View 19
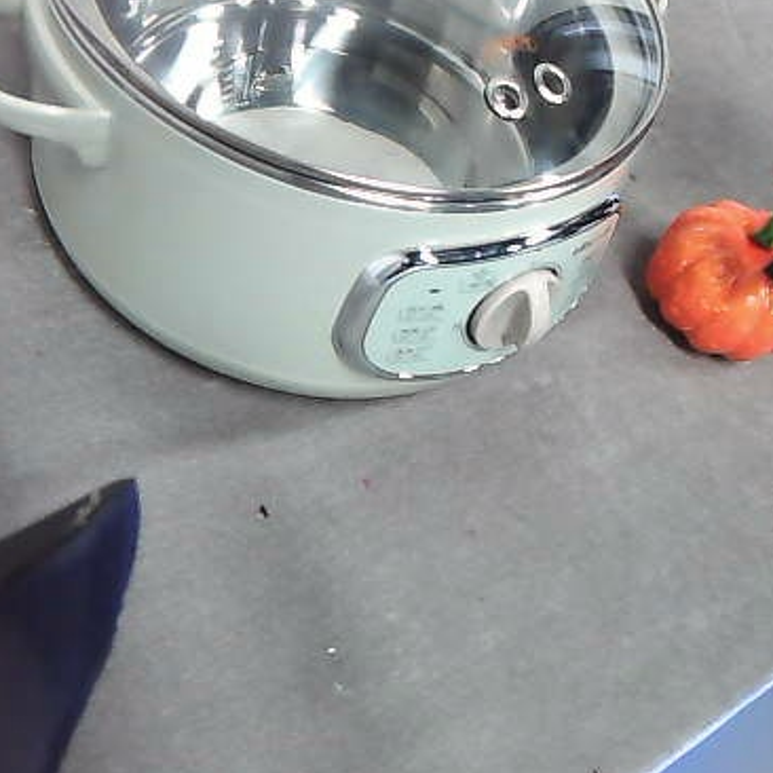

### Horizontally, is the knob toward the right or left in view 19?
Right.

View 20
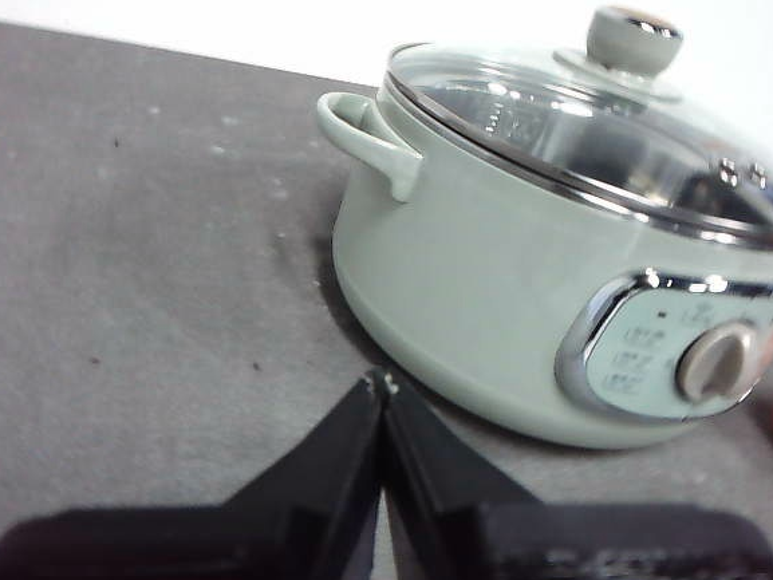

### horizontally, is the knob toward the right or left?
Right.

